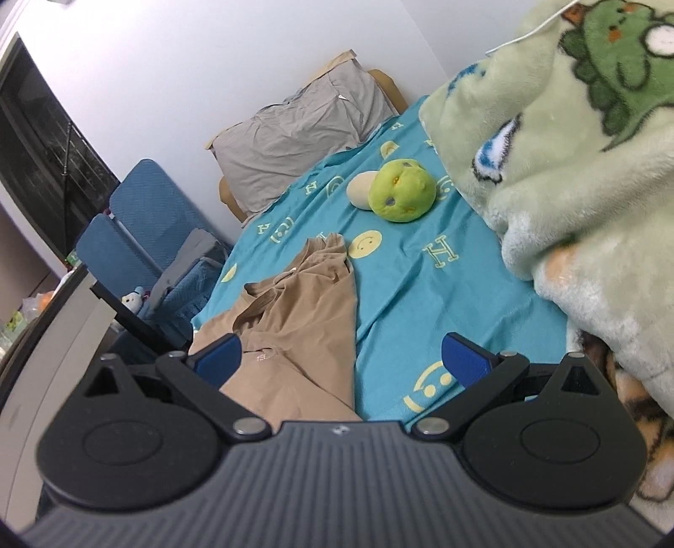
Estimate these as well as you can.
Length of the straight line joining the bed at [405, 270] and the green blanket at [590, 177]? Answer in a sentence.
Answer:
Taking depth into account, the bed at [405, 270] and the green blanket at [590, 177] are 0.326 meters apart.
Length of the straight line joining point [92, 248] and point [359, 130]? Answer in a sentence.
Answer:
Taking depth into account, point [92, 248] and point [359, 130] are 1.528 meters apart.
Length of the straight line joining point [243, 267] and point [354, 491]? Answer in a sentence.
Answer:
Taking depth into account, point [243, 267] and point [354, 491] are 0.818 meters apart.
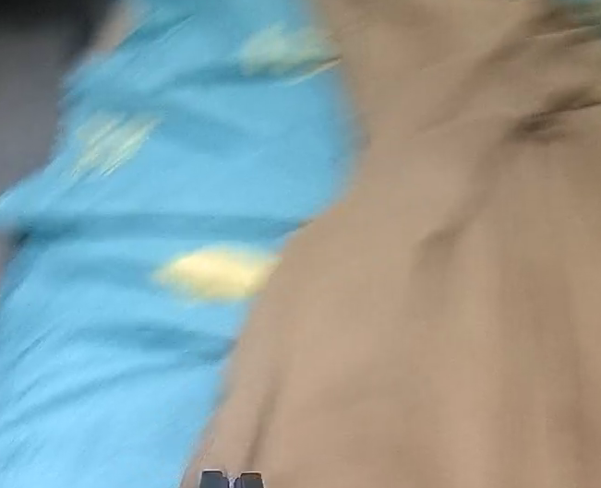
Length of the straight line joining point [156, 437] and the long tan soft-knit garment at [484, 273]? Answer in a sentence.
Answer:
Taking depth into account, point [156, 437] and the long tan soft-knit garment at [484, 273] are 0.194 meters apart.
Length of the straight line joining point [42, 289] and point [39, 432]? Answer in a sentence.
Answer:
Taking depth into account, point [42, 289] and point [39, 432] are 0.083 meters apart.
Length of the straight line joining point [90, 91] and point [382, 105]? Answer in a sentence.
Answer:
Taking depth into account, point [90, 91] and point [382, 105] are 0.181 meters apart.
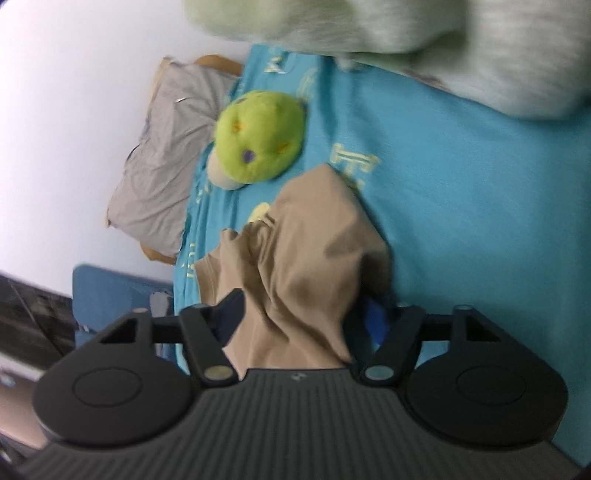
Length of the straight line joining the T-shirt at [307, 266] and point [90, 213]? Answer in a sentence.
Answer:
Taking depth into account, the T-shirt at [307, 266] and point [90, 213] are 1.232 meters apart.
Length of the straight line joining point [287, 250] and point [459, 225]? Answer in a sentence.
Answer:
Taking depth into account, point [287, 250] and point [459, 225] are 0.133 meters apart.
Length of the straight line joining point [366, 267] and point [471, 211]? Answer in a sentence.
Answer:
Taking depth into account, point [366, 267] and point [471, 211] are 0.065 meters apart.
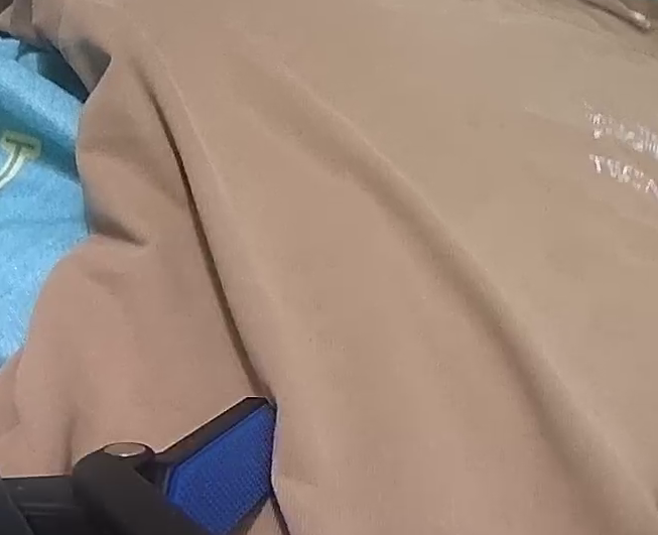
Length of the straight line joining point [462, 390] and point [383, 0]? Answer in a sentence.
Answer:
Taking depth into account, point [462, 390] and point [383, 0] are 0.207 meters apart.
Length of the straight line joining point [37, 299] and point [594, 493]? Answer in a sentence.
Answer:
Taking depth into account, point [37, 299] and point [594, 493] are 0.143 meters apart.
Length of the straight line joining point [321, 523] and point [277, 162]? Answer in a sentence.
Answer:
Taking depth into account, point [321, 523] and point [277, 162] are 0.111 meters apart.
